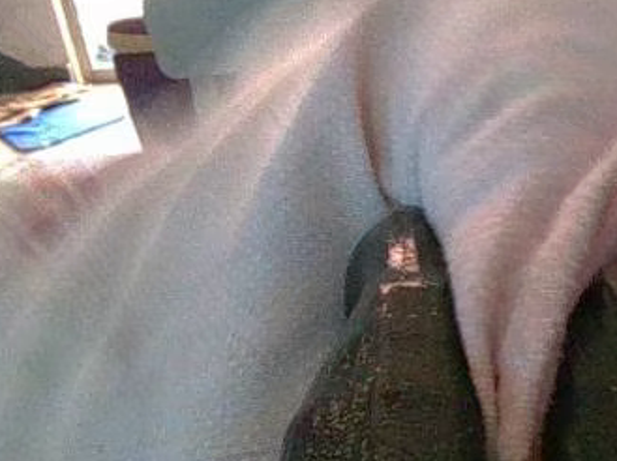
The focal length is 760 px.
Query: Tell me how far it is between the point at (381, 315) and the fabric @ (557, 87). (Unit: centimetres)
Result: 4.4
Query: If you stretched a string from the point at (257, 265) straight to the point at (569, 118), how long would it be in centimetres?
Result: 4.3
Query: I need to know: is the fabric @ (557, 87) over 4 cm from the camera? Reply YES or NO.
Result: YES
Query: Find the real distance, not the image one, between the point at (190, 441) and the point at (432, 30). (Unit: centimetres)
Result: 6.6
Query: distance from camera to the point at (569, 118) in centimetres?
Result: 8.7
